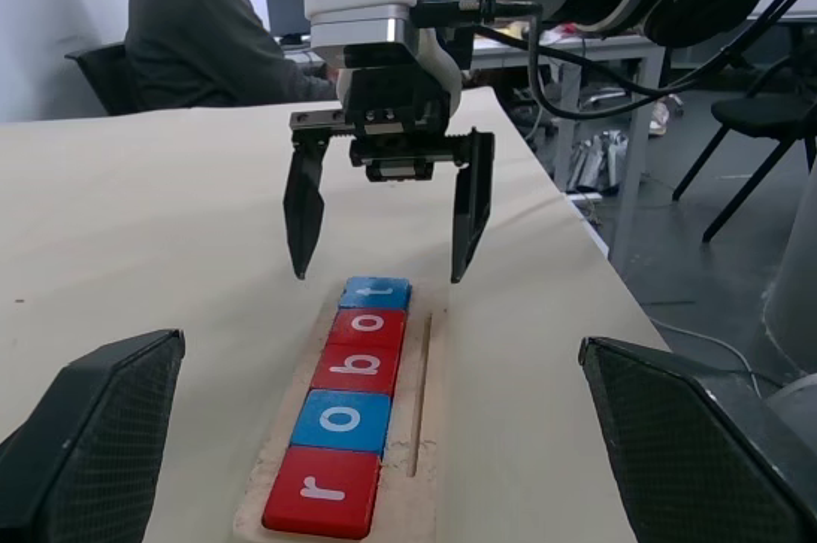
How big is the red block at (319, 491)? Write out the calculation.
True size ≈ 2.9 cm
Edge pixels: (274, 486), (374, 497)
Size in the image = √((374 - 274)² + (497 - 486)²) = 101 px
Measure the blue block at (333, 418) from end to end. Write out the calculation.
True size ≈ 3.0 cm
Edge pixels: (299, 415), (388, 425)
Size in the image = √((388 - 299)² + (425 - 415)²) = 90 px
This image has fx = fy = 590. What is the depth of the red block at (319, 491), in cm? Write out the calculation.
Depth = focal length × true size / size in the image = 590 × 2.9 / 101 = 16.9 cm
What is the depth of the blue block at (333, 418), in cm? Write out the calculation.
Depth = focal length × true size / size in the image = 590 × 3.0 / 90 = 19.7 cm
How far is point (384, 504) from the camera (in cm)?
16.7
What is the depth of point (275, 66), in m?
1.01
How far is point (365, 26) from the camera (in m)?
0.22
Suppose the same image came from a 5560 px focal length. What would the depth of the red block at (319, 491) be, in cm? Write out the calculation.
Depth = focal length × true size / size in the image = 5560 × 2.9 / 101 = 159.6 cm
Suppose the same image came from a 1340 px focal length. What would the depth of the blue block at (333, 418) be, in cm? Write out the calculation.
Depth = focal length × true size / size in the image = 1340 × 3.0 / 90 = 44.7 cm
